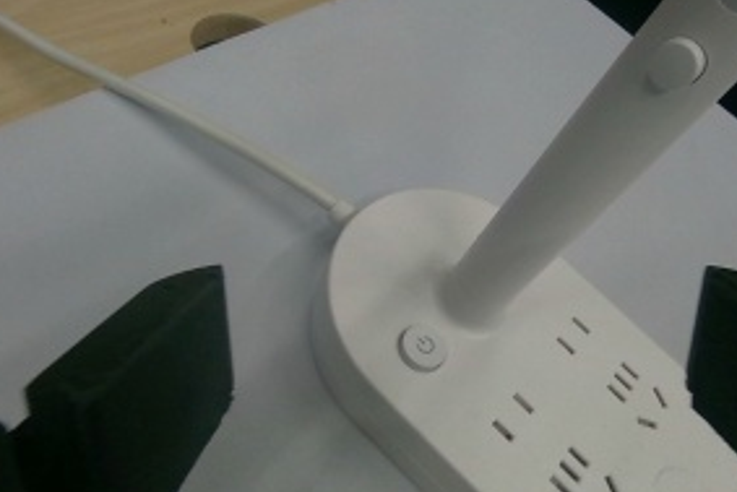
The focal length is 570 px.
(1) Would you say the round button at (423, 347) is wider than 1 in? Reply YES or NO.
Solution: NO
